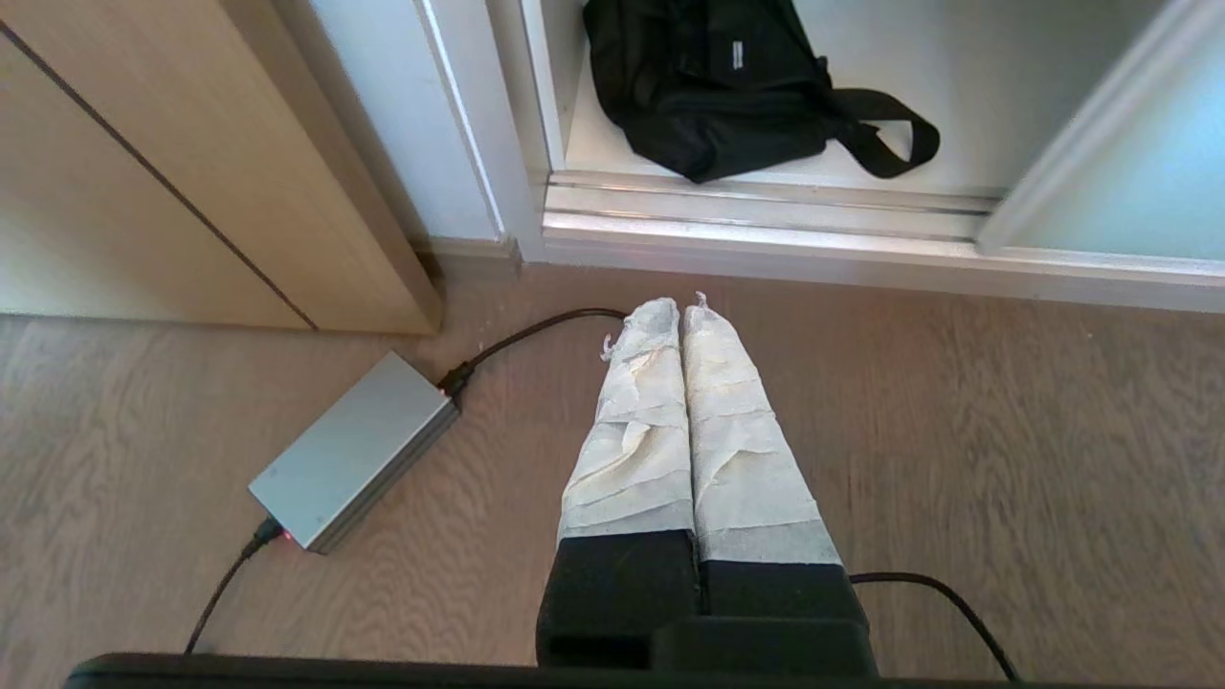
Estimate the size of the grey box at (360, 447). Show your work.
Physical span: about 21.3 cm
Endpoints: (282, 525), (427, 381)
Span in the image = sqrt((427 - 282)^2 + (525 - 381)^2) = 204 px
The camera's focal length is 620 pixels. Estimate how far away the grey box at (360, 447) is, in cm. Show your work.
Distance = focal length * physical span / span in the image = 620 * 21.3 / 204 = 64.7 cm
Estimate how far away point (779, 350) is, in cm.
78.7
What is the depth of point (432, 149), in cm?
63.0
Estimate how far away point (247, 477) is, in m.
0.74
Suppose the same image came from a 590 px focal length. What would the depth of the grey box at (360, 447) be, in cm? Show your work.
Distance = focal length * physical span / span in the image = 590 * 21.3 / 204 = 61.6 cm
